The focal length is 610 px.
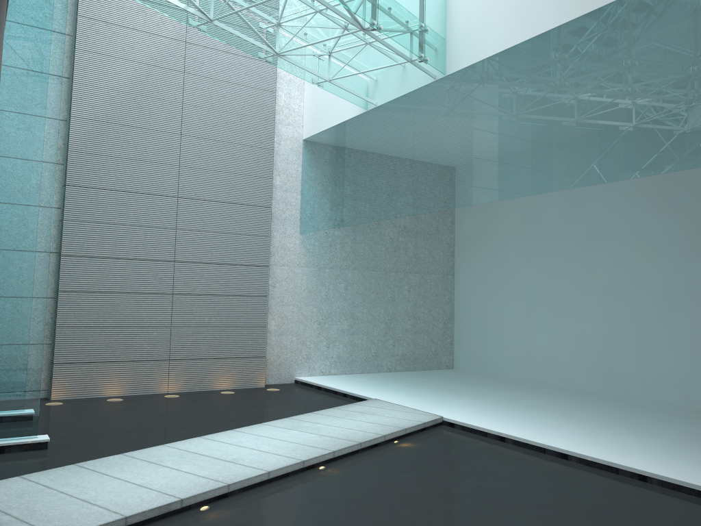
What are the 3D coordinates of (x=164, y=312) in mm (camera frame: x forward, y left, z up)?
(5739, 1758, -668)

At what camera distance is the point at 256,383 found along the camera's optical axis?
6.17m

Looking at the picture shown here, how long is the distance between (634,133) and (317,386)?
3965 mm

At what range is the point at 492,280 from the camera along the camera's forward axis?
7.37 metres

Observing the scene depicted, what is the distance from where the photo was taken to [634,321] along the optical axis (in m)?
5.78

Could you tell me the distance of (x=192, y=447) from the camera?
11.3ft

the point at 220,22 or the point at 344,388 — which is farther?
the point at 344,388

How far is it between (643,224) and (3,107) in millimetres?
5348

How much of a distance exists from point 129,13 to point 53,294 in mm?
2704

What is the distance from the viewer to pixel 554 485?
10.2 feet

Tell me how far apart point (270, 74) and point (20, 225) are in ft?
11.5

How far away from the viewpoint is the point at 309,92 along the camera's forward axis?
680 centimetres

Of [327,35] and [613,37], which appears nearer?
[613,37]

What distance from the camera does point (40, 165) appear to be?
3701mm

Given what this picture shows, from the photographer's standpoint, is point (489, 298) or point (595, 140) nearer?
point (595, 140)

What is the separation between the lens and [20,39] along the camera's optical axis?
3692 millimetres

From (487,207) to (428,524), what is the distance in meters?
5.44

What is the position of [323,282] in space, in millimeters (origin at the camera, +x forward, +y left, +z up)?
(6892, 307, -461)

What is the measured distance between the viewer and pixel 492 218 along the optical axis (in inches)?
293

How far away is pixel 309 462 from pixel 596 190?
173 inches

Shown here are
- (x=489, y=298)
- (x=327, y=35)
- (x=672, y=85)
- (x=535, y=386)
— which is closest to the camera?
(x=672, y=85)

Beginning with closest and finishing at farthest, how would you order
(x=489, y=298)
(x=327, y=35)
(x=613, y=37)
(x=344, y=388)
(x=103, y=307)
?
(x=613, y=37) < (x=327, y=35) < (x=103, y=307) < (x=344, y=388) < (x=489, y=298)

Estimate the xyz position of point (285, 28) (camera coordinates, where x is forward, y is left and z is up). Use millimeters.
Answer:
(4612, 497, 1622)
